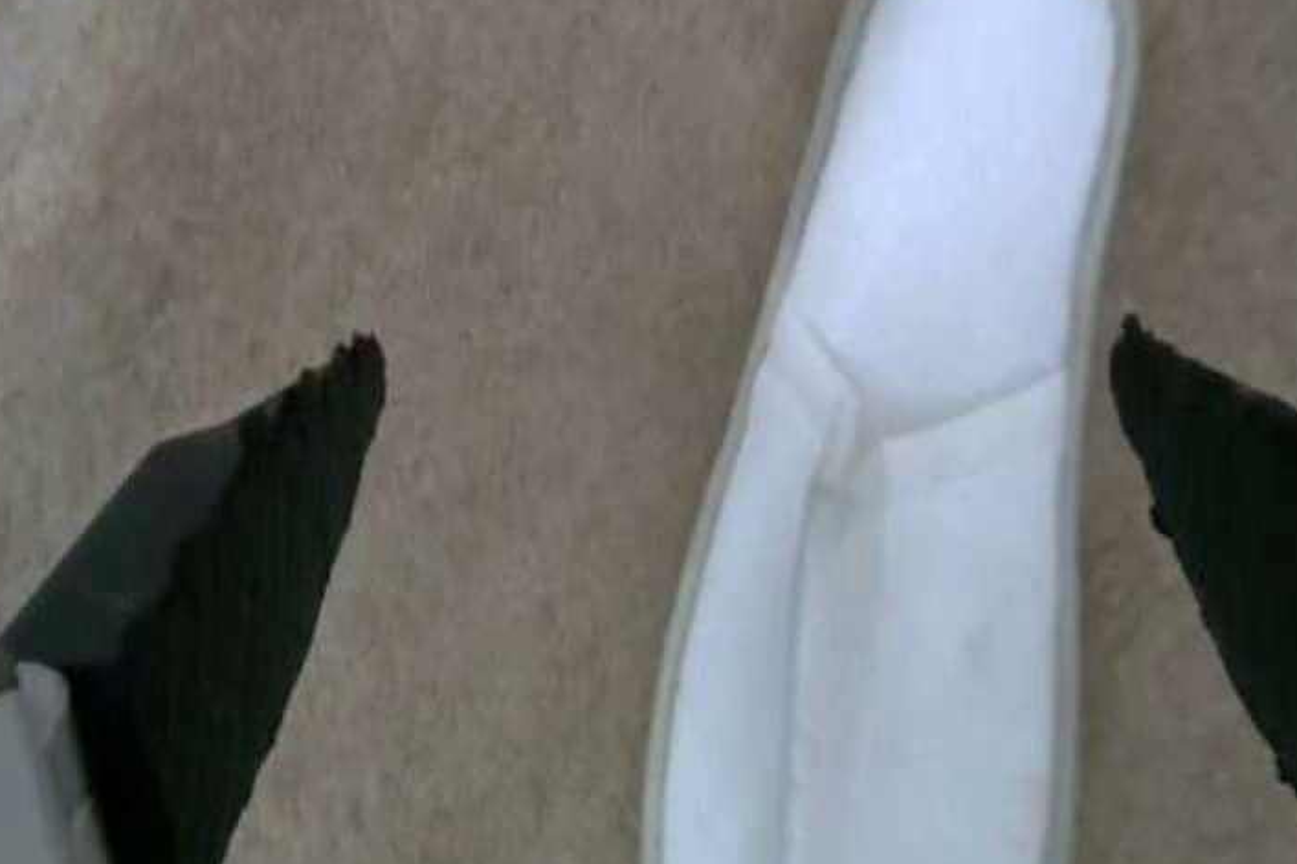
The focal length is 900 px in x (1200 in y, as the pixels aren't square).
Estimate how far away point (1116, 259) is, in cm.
26.2
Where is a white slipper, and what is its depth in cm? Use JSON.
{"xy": [864, 745], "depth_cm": 23.4}
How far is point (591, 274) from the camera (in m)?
0.31
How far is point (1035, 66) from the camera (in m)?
0.26
